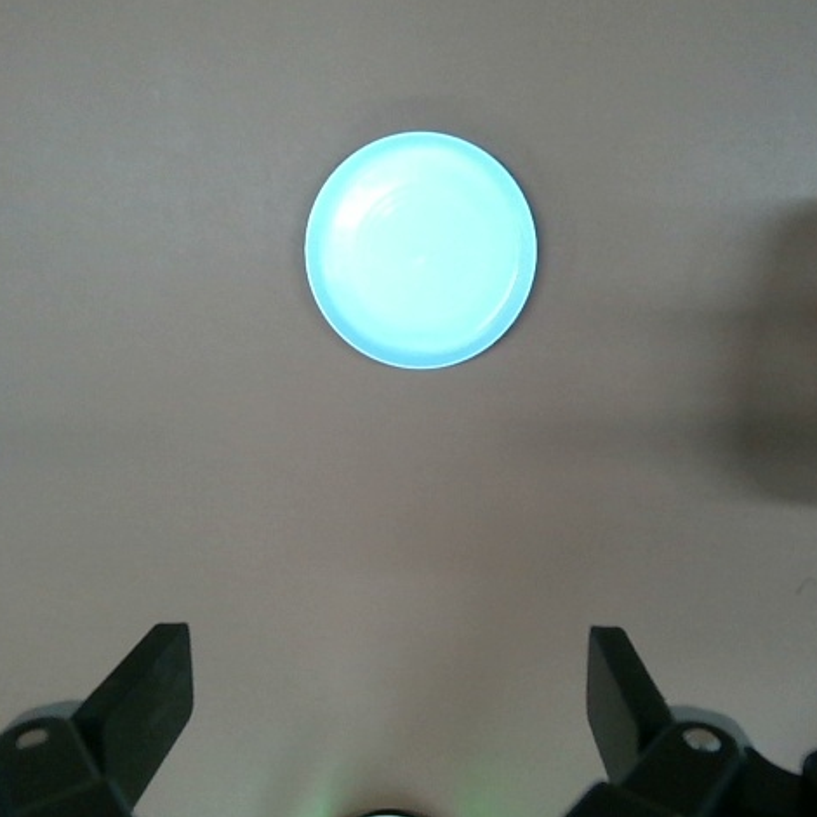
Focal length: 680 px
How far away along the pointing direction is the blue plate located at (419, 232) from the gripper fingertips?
~15.5 in
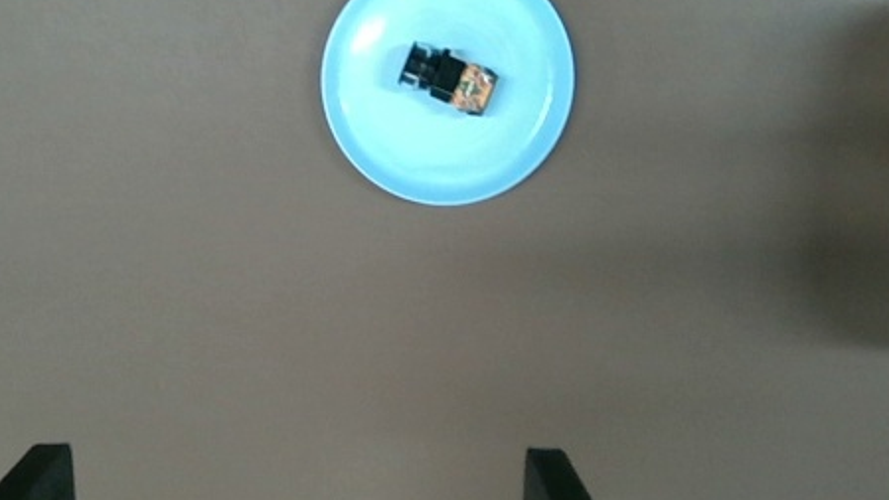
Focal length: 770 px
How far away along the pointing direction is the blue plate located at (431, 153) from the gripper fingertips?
~17.0 in
